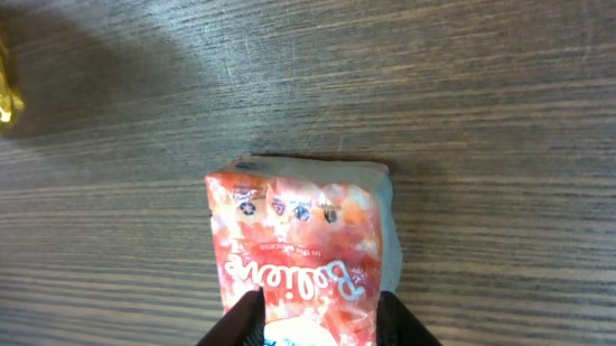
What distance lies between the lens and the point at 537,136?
0.315ft

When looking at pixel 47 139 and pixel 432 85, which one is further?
pixel 47 139

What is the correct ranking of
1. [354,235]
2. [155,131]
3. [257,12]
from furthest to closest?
1. [155,131]
2. [257,12]
3. [354,235]

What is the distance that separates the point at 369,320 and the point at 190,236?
0.09 meters

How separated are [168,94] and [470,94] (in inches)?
4.15

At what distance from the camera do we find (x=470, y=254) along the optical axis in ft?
0.37

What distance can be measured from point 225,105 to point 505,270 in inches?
4.23

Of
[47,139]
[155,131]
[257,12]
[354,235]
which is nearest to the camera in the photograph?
[354,235]

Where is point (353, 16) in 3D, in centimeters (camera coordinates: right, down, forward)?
(1.3, -4.6, 10.6)

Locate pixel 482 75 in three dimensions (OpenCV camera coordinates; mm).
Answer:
(48, -27, 97)

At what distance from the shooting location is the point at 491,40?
0.309 ft

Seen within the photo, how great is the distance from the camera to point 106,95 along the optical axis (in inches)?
5.92

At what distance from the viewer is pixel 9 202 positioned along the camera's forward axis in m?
0.20

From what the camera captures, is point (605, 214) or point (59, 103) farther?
point (59, 103)

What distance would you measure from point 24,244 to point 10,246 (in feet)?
0.04

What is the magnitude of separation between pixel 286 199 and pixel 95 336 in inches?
7.03

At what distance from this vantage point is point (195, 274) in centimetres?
16.1

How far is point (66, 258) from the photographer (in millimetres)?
194

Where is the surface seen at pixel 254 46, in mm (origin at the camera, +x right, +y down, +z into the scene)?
(-17, -42, 120)

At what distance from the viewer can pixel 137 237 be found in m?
0.17

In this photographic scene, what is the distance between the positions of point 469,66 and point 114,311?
201 millimetres

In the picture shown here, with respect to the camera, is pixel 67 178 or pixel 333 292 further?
pixel 67 178

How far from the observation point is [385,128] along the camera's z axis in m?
0.11
